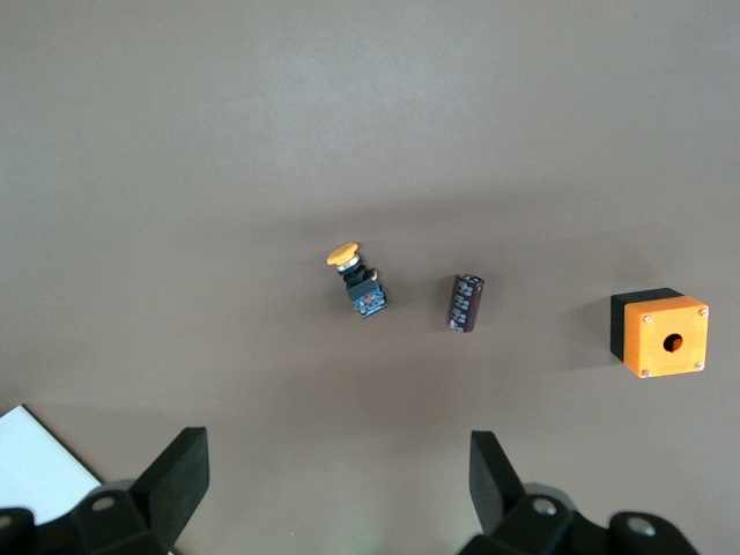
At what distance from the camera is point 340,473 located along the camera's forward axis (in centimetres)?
60.1

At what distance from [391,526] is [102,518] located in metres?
0.609

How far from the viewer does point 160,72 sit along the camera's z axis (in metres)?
0.458

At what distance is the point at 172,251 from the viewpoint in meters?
0.513

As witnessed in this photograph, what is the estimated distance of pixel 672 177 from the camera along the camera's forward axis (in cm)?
48.7

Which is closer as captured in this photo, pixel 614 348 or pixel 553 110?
pixel 553 110

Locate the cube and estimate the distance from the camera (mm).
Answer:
(661, 334), 473 mm

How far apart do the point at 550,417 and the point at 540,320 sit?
138 mm

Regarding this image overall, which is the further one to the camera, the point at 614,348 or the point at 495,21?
the point at 614,348

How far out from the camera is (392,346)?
546 mm

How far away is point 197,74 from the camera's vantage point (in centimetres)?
45.9

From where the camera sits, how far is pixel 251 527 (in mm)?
628

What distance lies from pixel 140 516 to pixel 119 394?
0.537 metres

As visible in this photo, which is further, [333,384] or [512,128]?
[333,384]

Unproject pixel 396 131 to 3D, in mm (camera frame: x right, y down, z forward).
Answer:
(25, -157, 474)

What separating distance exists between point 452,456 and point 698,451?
328 mm

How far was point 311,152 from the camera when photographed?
0.481 m

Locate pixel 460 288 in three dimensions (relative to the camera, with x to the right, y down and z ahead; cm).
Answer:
(9.9, 1.0, 50.7)
